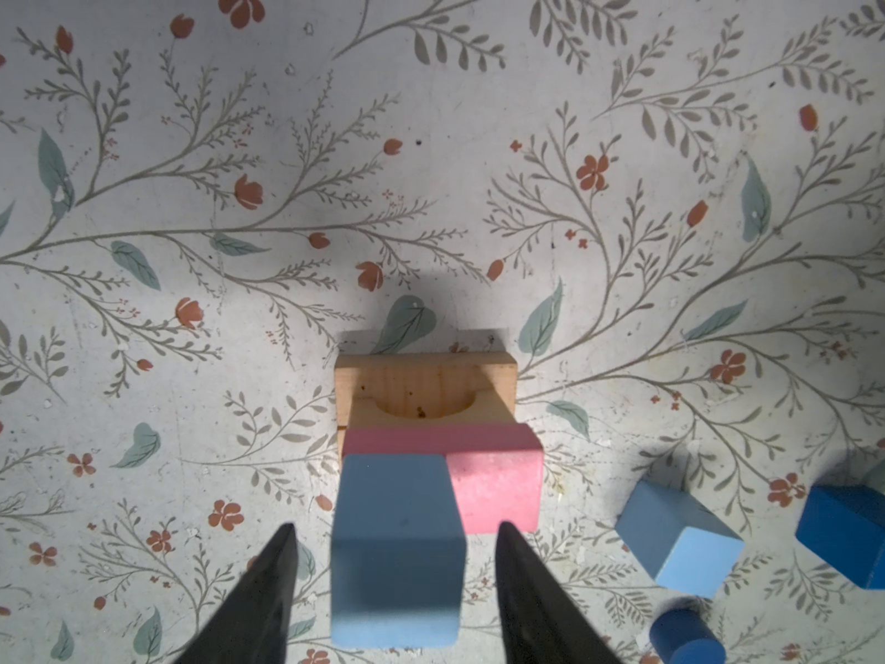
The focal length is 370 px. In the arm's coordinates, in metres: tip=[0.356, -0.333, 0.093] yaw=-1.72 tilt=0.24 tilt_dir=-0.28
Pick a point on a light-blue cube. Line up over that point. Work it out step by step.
Light-blue cube: at (397, 546)
Where the gripper would land: (392, 548)
Error right in the picture ≈ 0.000 m
Error up in the picture ≈ 0.010 m
Picture right, in the arm's axes = (cos(yaw), sin(yaw)) = (cos(-1.72), sin(-1.72)) = (-0.149, -0.989)
Picture up, in the arm's axes = (-sin(yaw), cos(yaw)) = (0.989, -0.149)
Move = error right × picture right + error up × picture up = 0.000 × (-0.149, -0.989) + 0.010 × (0.989, -0.149) = (0.010, -0.001) m
New position = tip + move = (0.356, -0.333) + (0.010, -0.001) = (0.366, -0.334) m
Distance to move = √(0.010² + (-0.001)²) = 0.010 m
Lined up to begin with (within 0.02 m)? 0.010 < 0.02, so yes
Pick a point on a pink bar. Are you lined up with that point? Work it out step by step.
Pink bar: at (493, 488)
Where the gripper would land: (392, 548)
Error right in the picture ≈ 0.031 m
Error up in the picture ≈ 0.003 m
Picture right, in the arm's axes = (cos(yaw), sin(yaw)) = (cos(-1.72), sin(-1.72)) = (-0.149, -0.989)
Picture up, in the arm's axes = (-sin(yaw), cos(yaw)) = (0.989, -0.149)
Move = error right × picture right + error up × picture up = 0.031 × (-0.149, -0.989) + 0.003 × (0.989, -0.149) = (-0.002, -0.031) m
New position = tip + move = (0.356, -0.333) + (-0.002, -0.031) = (0.354, -0.364) m
Distance to move = √((-0.002)² + (-0.031)²) = 0.031 m
Lined up (within 0.02 m)? 0.031 ≥ 0.02, so no
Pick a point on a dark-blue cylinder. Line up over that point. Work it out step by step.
Dark-blue cylinder: at (688, 635)
Where the gripper would land: (392, 548)
Error right in the picture ≈ 0.156 m
Error up in the picture ≈ -0.114 m
Picture right, in the arm's axes = (cos(yaw), sin(yaw)) = (cos(-1.72), sin(-1.72)) = (-0.149, -0.989)
Picture up, in the arm's axes = (-sin(yaw), cos(yaw)) = (0.989, -0.149)
Move = error right × picture right + error up × picture up = 0.156 × (-0.149, -0.989) + (-0.114) × (0.989, -0.149) = (-0.136, -0.137) m
New position = tip + move = (0.356, -0.333) + (-0.136, -0.137) = (0.220, -0.470) m
Distance to move = √((-0.136)² + (-0.137)²) = 0.193 m
Lined up to begin with (within 0.02 m)? 0.193 ≥ 0.02, so no
